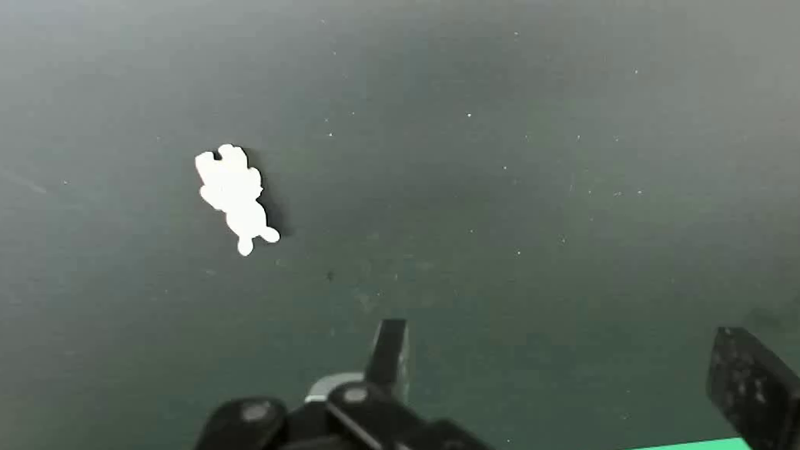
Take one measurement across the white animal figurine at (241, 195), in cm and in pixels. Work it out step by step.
True size ≈ 4.4 cm
Opposite edges: (215, 208), (261, 186)
Apparent size = sqrt((261 - 215)^2 + (208 - 186)^2) = 51 px
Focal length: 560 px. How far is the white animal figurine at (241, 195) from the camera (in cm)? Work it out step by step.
Distance = focal length * true size / apparent size = 560 * 4.4 / 51 = 48.3 cm
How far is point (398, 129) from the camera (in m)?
0.493
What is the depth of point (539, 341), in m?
0.649
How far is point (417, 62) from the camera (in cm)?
46.3
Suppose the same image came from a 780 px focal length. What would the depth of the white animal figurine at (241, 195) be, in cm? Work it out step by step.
Distance = focal length * true size / apparent size = 780 * 4.4 / 51 = 67.3 cm
